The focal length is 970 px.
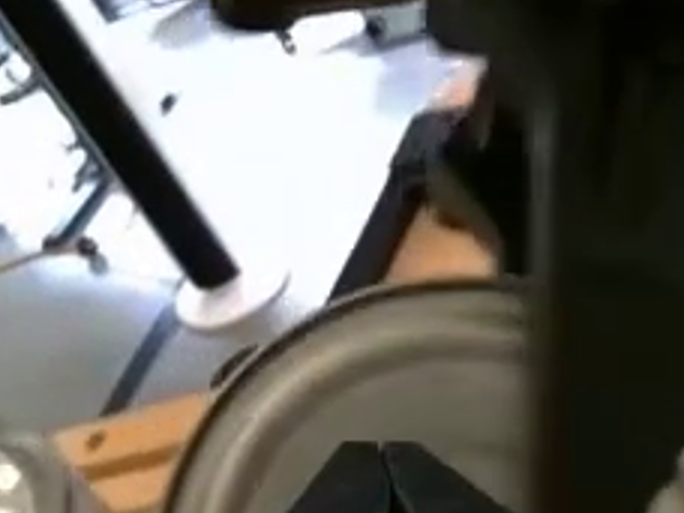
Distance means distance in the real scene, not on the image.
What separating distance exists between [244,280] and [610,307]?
2174mm

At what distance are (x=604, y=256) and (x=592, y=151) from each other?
0.01m

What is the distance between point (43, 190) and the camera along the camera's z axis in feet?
10.47

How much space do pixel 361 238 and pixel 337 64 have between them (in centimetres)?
240.5

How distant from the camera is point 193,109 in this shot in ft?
10.37

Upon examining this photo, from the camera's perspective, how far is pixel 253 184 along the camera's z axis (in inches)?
103.42

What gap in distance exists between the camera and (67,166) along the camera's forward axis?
3247mm

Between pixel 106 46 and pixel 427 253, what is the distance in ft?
5.07

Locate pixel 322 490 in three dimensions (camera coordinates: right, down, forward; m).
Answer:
(-0.002, 0.022, 0.089)

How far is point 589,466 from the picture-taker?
0.394 ft

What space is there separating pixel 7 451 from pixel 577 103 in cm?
11.2

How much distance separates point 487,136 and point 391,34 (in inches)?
112.51

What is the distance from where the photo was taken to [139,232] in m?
2.72

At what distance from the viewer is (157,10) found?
13.306ft

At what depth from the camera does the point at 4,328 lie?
2.65 m

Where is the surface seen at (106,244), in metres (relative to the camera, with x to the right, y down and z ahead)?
(-0.674, -0.032, 2.745)

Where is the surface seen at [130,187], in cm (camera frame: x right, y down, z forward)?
(-45.9, -14.7, 209.0)

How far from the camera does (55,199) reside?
3115 mm
